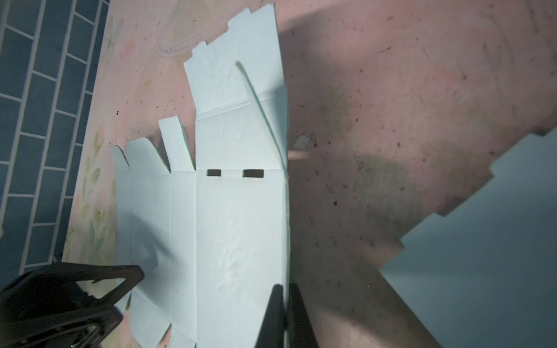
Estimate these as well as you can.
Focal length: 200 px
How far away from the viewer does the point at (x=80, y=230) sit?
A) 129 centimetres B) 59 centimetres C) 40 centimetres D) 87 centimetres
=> C)
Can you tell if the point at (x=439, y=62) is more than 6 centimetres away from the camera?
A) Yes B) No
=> A)
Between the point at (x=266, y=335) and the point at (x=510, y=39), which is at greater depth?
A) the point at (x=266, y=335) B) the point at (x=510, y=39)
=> B)
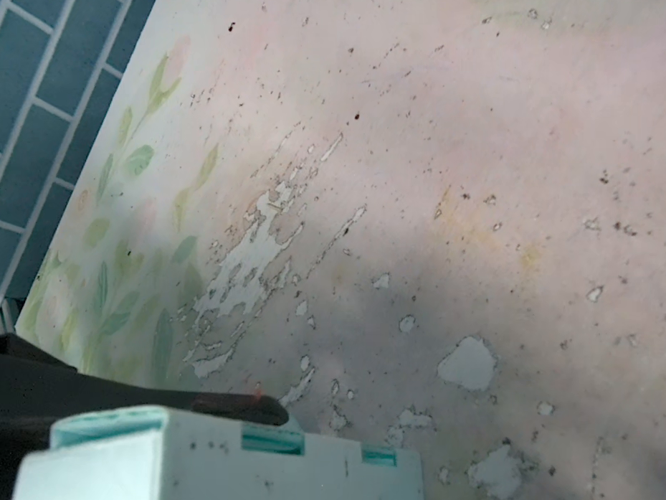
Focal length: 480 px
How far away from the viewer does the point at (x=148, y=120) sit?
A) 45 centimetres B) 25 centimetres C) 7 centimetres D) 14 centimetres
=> A)
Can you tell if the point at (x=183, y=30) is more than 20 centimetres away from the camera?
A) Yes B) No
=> A)
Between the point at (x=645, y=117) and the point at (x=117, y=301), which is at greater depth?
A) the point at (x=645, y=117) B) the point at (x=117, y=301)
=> B)
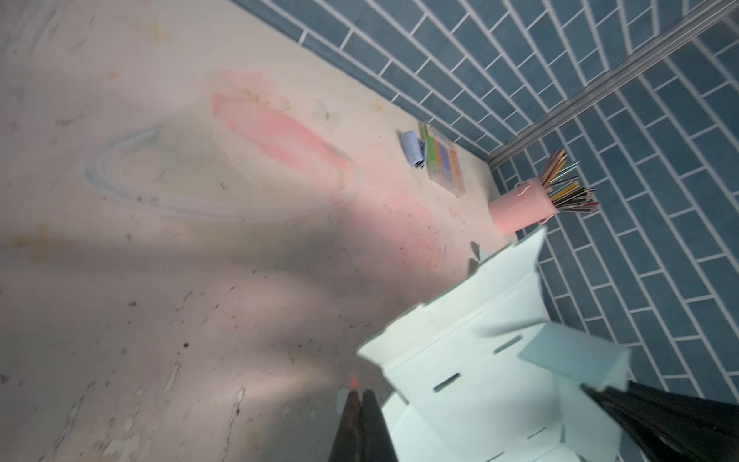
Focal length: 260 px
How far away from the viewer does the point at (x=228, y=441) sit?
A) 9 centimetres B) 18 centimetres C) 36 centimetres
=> B)
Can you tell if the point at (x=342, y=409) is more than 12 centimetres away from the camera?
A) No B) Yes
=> B)
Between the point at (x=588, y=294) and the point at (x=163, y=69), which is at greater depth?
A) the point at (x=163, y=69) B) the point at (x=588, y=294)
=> B)
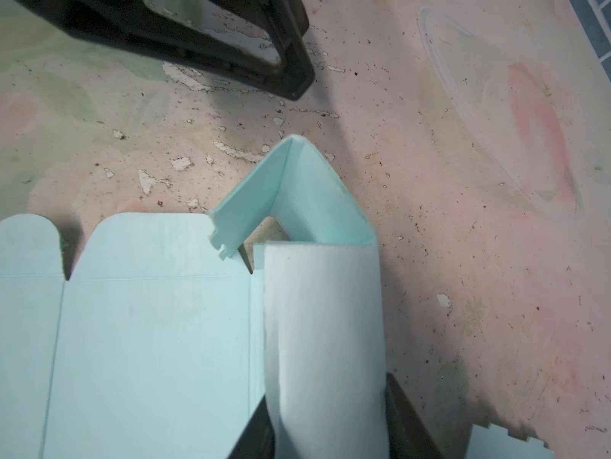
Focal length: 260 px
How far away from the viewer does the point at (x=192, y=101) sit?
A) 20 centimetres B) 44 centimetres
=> A)
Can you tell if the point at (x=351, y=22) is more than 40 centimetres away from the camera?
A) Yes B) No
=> B)
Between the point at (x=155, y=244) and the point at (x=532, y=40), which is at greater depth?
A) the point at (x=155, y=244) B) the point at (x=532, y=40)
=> B)
